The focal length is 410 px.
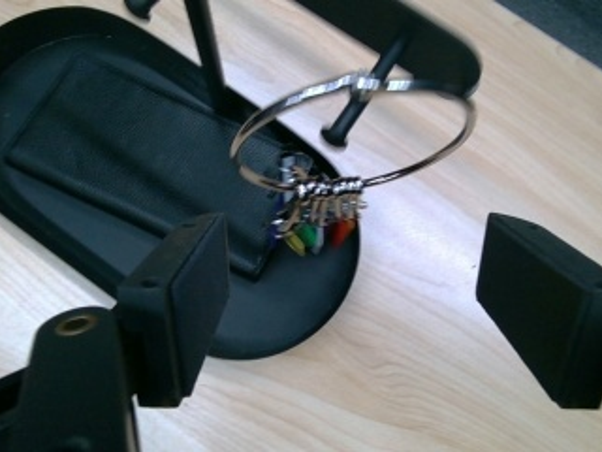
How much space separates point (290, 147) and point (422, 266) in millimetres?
128

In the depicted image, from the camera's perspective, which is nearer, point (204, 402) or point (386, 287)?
point (204, 402)

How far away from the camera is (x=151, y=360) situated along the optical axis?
7.2cm

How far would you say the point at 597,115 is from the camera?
1.078 feet

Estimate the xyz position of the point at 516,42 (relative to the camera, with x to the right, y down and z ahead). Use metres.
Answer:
(0.184, -0.157, 0.339)

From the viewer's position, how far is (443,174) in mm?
311

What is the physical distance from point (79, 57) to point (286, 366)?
0.259 meters

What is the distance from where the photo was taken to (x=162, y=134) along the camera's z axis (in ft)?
0.946

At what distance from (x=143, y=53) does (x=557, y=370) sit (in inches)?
13.00

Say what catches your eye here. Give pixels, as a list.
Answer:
- key ring (356, 132)

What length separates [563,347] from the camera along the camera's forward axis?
0.070 metres

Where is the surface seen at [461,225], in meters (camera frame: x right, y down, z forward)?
(0.122, -0.001, 0.304)

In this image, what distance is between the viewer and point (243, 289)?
284 mm

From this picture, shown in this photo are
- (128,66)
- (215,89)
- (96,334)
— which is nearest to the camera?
(96,334)

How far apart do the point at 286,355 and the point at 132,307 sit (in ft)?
0.733

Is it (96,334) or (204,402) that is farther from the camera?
(204,402)

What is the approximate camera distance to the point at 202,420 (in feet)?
0.882

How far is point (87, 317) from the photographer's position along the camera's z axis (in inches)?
2.78
